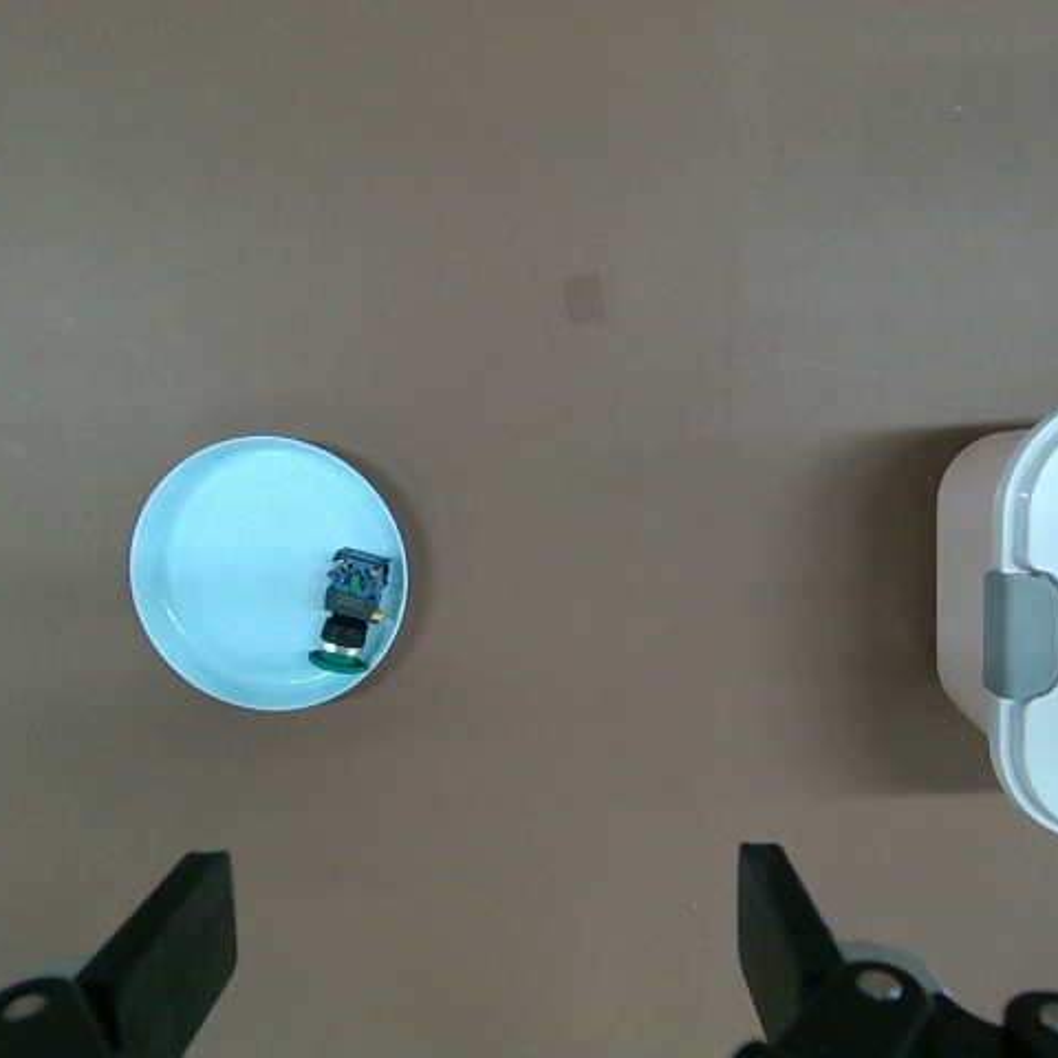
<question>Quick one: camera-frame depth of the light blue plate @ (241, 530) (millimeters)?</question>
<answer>574 millimeters.</answer>
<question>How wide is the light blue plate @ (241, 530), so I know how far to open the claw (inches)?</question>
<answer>7.2 inches.</answer>
